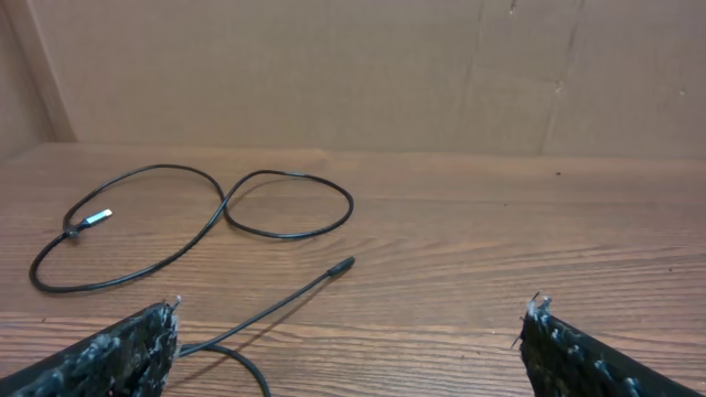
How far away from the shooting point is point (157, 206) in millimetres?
454

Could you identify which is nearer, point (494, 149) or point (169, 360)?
point (169, 360)

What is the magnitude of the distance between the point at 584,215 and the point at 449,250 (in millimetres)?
205

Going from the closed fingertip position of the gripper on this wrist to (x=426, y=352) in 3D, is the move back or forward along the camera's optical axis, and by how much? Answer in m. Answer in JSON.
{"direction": "forward", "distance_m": 0.184}

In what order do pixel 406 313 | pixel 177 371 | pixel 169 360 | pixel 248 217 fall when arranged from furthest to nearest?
pixel 248 217
pixel 406 313
pixel 177 371
pixel 169 360

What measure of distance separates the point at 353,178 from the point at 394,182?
60mm

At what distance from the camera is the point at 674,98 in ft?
1.871

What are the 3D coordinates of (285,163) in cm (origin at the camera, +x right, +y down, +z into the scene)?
(-11.0, -5.6, 56.7)

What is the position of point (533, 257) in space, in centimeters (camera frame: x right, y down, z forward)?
(19.1, 6.2, 38.1)

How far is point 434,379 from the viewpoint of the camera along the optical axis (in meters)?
0.259

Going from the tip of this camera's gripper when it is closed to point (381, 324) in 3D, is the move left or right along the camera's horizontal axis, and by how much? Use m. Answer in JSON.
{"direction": "right", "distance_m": 0.023}

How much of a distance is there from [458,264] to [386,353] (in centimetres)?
13.4

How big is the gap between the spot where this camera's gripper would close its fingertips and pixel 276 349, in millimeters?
211

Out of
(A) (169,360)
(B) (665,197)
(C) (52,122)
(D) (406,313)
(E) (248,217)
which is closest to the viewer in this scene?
(A) (169,360)

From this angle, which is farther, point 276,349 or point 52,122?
point 52,122

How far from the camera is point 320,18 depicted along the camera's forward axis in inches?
20.80

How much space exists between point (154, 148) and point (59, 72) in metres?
0.184

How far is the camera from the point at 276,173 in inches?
21.10

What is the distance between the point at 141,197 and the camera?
1.550ft

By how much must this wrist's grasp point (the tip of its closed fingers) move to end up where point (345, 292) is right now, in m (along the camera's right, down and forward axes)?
(-0.007, 0.053, 0.237)

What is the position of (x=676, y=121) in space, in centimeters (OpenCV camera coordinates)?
(53.3, -12.8, 58.7)

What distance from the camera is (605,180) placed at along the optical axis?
53.7 cm

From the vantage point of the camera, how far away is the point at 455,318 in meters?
0.309

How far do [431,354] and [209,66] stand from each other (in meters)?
0.526

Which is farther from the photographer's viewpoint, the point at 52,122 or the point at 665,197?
the point at 52,122

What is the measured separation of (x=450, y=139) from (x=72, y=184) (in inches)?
22.78

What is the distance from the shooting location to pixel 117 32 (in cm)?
54.4
